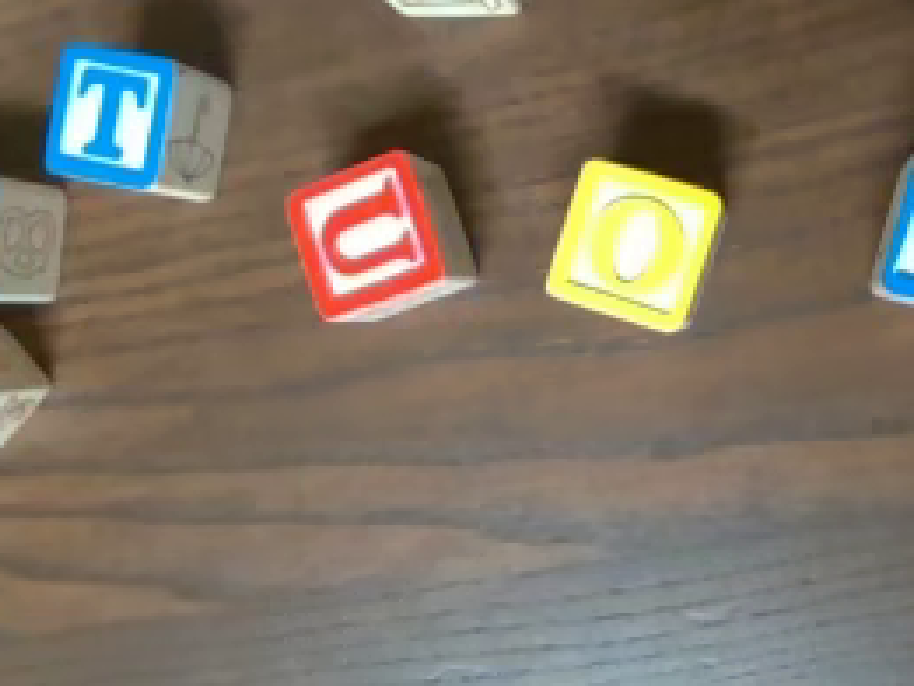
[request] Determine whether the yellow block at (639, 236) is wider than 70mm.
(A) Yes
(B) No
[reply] (B)
